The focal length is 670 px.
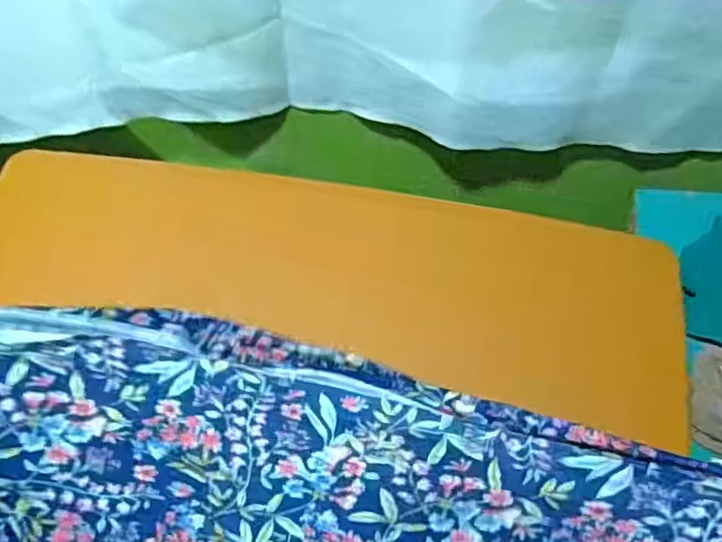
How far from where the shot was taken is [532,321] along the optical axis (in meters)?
0.64

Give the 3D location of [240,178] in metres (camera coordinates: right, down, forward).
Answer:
(-0.118, -0.086, 0.675)

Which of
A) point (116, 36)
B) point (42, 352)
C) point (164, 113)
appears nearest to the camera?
point (42, 352)

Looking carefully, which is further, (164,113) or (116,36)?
(164,113)

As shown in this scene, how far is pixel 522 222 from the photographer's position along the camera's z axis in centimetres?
65.5

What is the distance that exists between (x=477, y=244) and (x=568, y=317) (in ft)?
0.37

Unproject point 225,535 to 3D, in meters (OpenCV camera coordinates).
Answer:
(-0.116, 0.227, 0.547)

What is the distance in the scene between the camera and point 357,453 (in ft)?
1.71

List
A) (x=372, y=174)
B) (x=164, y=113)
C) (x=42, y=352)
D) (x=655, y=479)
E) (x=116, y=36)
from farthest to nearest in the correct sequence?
(x=372, y=174) > (x=164, y=113) > (x=116, y=36) > (x=42, y=352) > (x=655, y=479)

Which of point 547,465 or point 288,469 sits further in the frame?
point 288,469

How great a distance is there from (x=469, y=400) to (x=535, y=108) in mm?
424

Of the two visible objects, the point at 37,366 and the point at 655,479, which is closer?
the point at 655,479

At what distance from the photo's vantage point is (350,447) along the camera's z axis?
52.2cm

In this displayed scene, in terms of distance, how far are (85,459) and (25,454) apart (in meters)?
0.05

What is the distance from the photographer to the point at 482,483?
488 millimetres

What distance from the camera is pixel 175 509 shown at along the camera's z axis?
1.801ft

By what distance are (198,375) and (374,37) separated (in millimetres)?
466

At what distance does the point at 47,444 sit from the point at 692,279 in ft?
2.48

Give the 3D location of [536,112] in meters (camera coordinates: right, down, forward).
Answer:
(0.212, -0.186, 0.852)

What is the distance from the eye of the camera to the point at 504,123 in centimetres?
87.0

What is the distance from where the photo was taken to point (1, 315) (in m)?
0.55

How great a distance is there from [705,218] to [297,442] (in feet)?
2.06

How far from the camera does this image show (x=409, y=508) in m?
0.51
